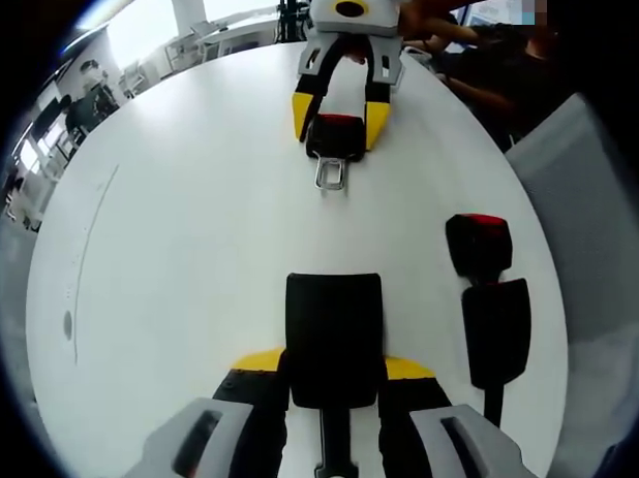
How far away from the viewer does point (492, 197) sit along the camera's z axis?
0.177 meters

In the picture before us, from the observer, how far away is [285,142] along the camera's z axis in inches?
7.97

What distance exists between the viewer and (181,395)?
108 mm

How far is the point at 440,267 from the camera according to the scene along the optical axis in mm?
148

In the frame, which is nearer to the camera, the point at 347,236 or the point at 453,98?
the point at 347,236

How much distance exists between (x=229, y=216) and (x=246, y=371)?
0.124 meters

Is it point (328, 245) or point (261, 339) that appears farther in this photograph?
point (328, 245)

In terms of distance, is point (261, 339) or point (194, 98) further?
point (194, 98)

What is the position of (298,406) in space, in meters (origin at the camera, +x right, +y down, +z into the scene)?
(-0.012, 0.088, 0.091)

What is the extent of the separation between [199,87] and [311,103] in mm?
307

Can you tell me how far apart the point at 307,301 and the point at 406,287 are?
76mm

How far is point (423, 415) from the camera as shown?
0.046m

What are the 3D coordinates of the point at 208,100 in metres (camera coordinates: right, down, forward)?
(-0.177, -0.220, 0.262)

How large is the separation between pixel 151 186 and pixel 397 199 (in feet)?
0.845

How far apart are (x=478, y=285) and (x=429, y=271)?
4.1 centimetres

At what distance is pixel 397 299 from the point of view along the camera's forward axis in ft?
0.456

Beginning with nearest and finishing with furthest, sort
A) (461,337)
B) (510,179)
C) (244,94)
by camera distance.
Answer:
(461,337)
(510,179)
(244,94)

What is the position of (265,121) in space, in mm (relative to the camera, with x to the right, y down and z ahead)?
(-64, -136, 222)

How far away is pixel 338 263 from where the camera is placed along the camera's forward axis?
151 mm

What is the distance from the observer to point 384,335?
0.130 meters

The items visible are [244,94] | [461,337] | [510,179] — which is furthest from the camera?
[244,94]

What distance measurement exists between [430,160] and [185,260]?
245 millimetres

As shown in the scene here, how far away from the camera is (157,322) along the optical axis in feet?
0.430
